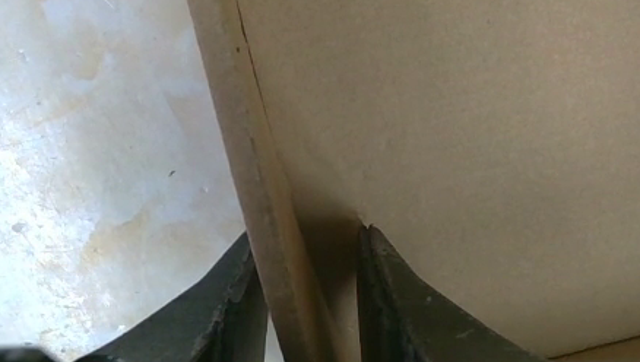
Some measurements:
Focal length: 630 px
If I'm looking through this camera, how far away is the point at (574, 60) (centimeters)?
Roughly 14.5 centimeters
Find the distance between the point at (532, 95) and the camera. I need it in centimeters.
Roughly 14.6 centimeters
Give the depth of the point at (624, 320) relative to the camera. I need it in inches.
Roughly 6.5 inches
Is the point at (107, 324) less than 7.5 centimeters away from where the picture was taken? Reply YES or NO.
NO
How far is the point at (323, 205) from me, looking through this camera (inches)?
Roughly 5.9 inches
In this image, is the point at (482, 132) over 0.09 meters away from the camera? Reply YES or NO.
YES
